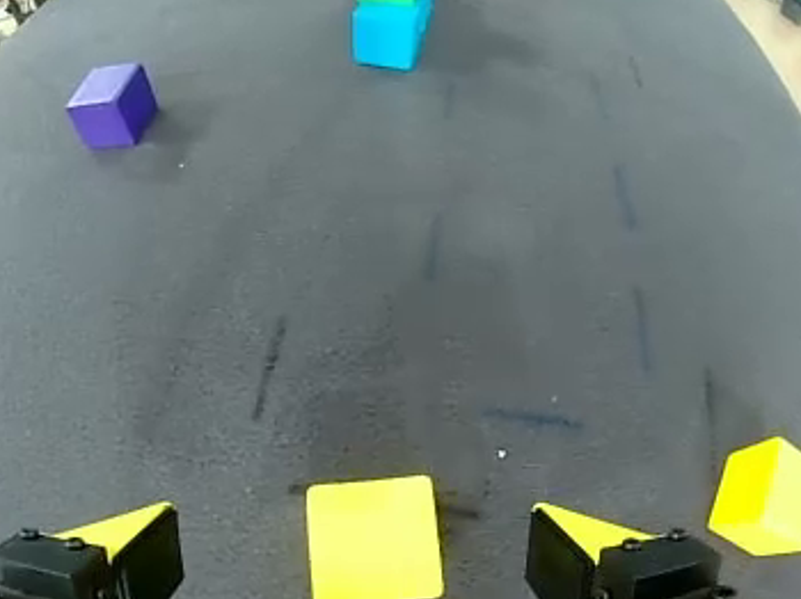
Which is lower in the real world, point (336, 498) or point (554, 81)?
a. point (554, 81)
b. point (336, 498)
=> a.
